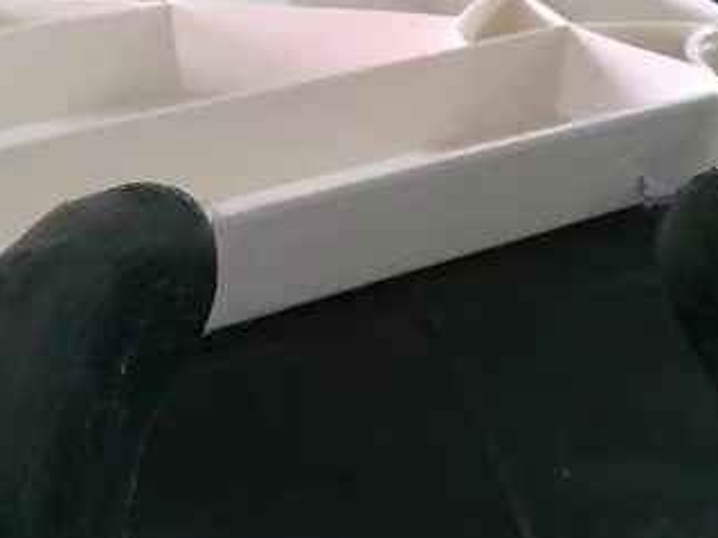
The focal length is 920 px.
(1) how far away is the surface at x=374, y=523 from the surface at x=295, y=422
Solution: ~3.3 centimeters
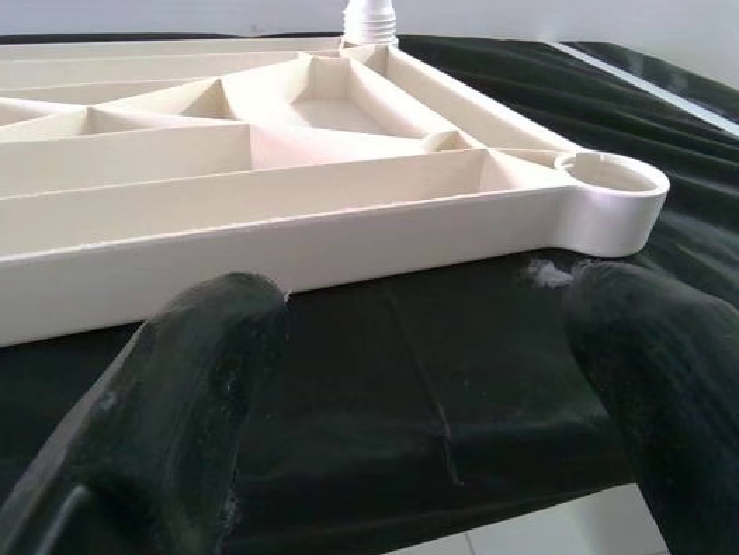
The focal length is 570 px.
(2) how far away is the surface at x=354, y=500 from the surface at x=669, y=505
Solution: ~12.7 centimeters
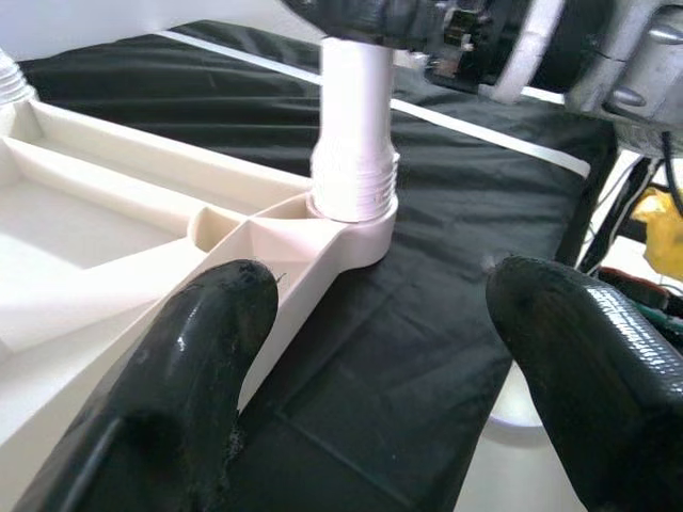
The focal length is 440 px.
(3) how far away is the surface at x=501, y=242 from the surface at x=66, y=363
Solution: ~26.7 centimeters
